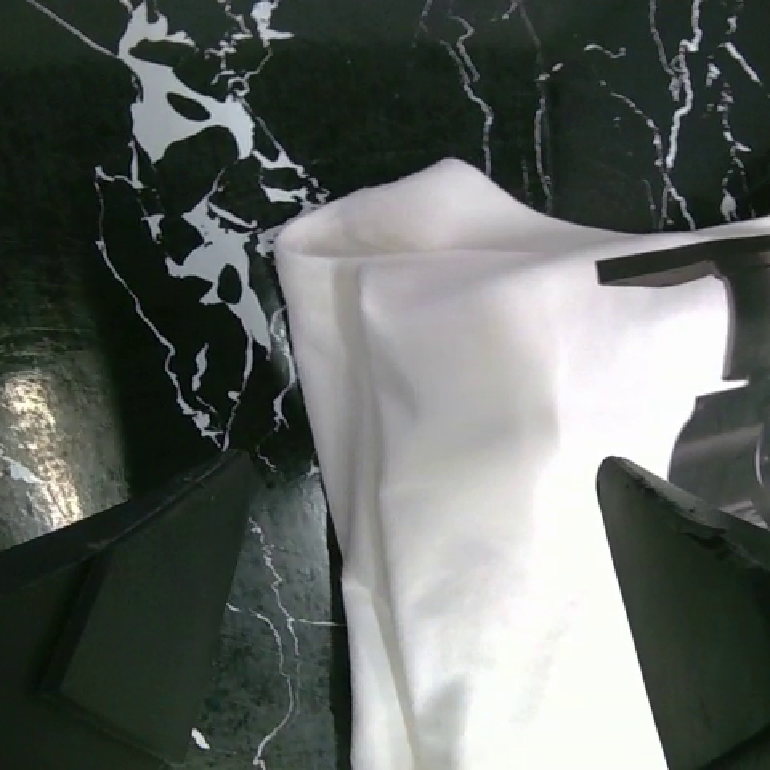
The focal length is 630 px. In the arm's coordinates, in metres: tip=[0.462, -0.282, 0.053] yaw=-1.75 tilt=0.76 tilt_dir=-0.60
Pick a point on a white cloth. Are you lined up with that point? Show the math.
White cloth: at (474, 372)
Where the gripper would land if lowered straight down: (417, 465)
Error right in the image ~ 0.013 m
Error up in the image ~ 0.023 m
Image right, in the arm's axes = (cos(yaw), sin(yaw)) = (cos(-1.75), sin(-1.75)) = (-0.178, -0.984)
Image up, in the arm's axes = (-sin(yaw), cos(yaw)) = (0.984, -0.178)
Move = error right * image right + error up * image up = 0.013 * (-0.178, -0.984) + 0.023 * (0.984, -0.178) = (0.020, -0.017) m
Target = tip + move = (0.462, -0.282) + (0.020, -0.017) = (0.482, -0.299) m
Distance to move = sqrt(0.020**2 + (-0.017)**2) = 0.026 m
Lined up (within 0.02 m)? 0.026 >= 0.02, so no
